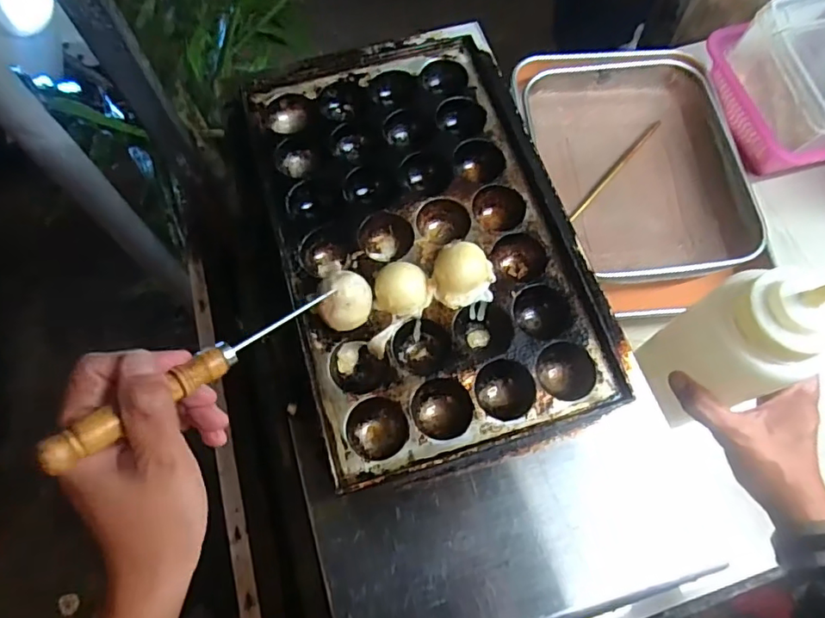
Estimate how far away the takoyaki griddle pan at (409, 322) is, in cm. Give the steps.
Edge pixels: (385, 43), (485, 461)
True size ~ 32.5 cm
Size in the image = sqrt((485 - 385)**2 + (461 - 43)**2) = 430 px
Focal length ~ 540 px
Depth = focal length * true size / size in the image = 540 * 32.5 / 430 = 40.8 cm
